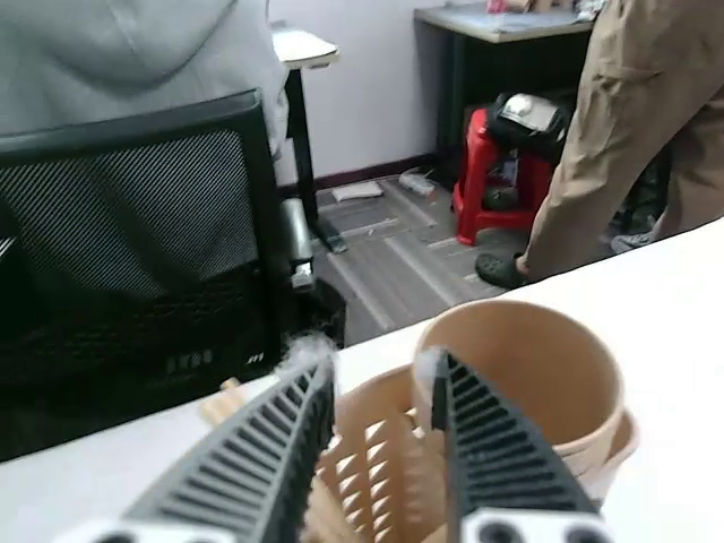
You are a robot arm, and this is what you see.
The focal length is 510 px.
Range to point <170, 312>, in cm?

68.8

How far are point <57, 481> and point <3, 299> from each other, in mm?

335

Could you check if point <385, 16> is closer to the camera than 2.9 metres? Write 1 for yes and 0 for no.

1

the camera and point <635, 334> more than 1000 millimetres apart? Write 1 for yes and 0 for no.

0

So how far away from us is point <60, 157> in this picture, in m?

0.446

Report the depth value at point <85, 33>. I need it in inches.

21.6

